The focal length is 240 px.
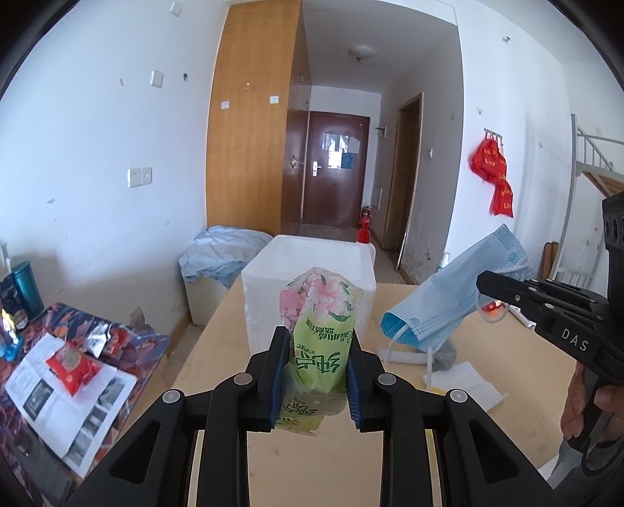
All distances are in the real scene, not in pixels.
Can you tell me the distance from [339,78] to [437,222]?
9.292 feet

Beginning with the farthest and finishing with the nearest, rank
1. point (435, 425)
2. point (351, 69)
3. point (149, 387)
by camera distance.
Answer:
point (351, 69) > point (149, 387) > point (435, 425)

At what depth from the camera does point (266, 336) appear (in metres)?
0.339

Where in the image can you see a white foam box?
[308,265]

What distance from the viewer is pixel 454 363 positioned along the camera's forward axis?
37.3 cm

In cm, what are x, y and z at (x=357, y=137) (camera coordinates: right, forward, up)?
(75.0, 359.5, 228.7)

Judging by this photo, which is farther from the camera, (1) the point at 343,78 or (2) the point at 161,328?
(1) the point at 343,78

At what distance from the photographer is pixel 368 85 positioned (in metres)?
2.931

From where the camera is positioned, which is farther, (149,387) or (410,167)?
(410,167)

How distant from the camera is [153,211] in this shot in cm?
101.5

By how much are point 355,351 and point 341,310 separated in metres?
0.019

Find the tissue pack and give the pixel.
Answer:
[318,335]

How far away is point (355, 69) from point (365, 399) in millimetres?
3667

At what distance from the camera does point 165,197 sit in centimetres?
110.4

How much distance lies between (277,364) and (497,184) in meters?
2.043

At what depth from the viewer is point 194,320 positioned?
149.0 cm

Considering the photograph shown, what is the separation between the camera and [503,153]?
4.236 feet

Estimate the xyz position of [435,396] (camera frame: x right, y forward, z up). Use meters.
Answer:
(0.044, 0.071, -0.046)

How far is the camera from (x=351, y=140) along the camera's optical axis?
3.629 metres
